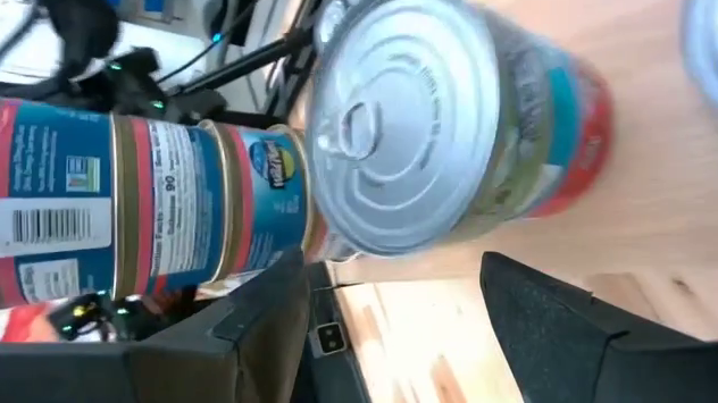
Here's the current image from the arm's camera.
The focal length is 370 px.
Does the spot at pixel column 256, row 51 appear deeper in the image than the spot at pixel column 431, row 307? yep
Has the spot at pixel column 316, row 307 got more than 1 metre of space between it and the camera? nope
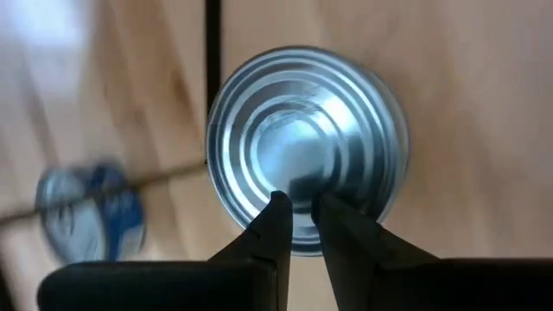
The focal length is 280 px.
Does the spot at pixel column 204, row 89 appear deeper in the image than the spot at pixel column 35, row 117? nope
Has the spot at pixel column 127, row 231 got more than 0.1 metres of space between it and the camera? yep
